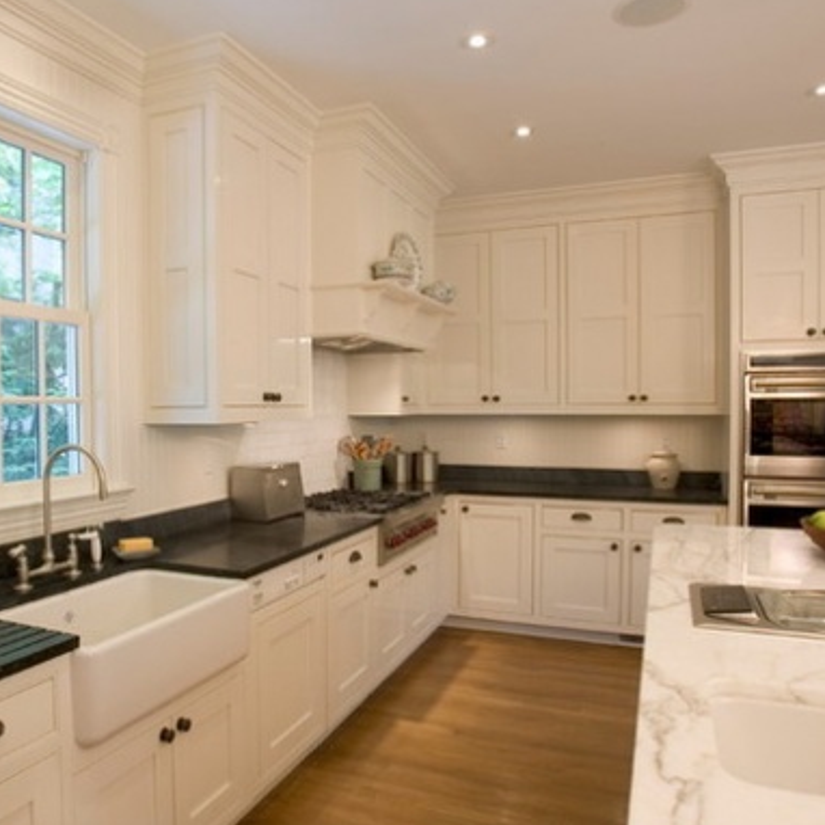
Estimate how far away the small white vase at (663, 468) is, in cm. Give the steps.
Opposite edges: (663, 449), (663, 492)
Physical size ≈ 25.8 cm
Size in the image = 492 − 449 = 43 px
Focal length ≈ 730 px
Distance from the camera = focal length × physical size / size in the image = 730 × 25.8 / 43 = 438.0 cm
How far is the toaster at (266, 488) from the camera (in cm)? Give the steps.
Opposite edges: (228, 491), (304, 491)
Physical size ≈ 34.0 cm
Size in the image = 304 − 228 = 76 px
Distance from the camera = focal length × physical size / size in the image = 730 × 34.0 / 76 = 326.6 cm
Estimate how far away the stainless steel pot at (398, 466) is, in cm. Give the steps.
Opposite edges: (398, 447), (398, 490)
Physical size ≈ 28.1 cm
Size in the image = 490 − 447 = 43 px
Distance from the camera = focal length × physical size / size in the image = 730 × 28.1 / 43 = 477.0 cm
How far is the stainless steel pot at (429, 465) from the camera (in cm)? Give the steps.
Opposite edges: (427, 446), (427, 490)
Physical size ≈ 28.8 cm
Size in the image = 490 − 446 = 44 px
Distance from the camera = focal length × physical size / size in the image = 730 × 28.8 / 44 = 477.8 cm
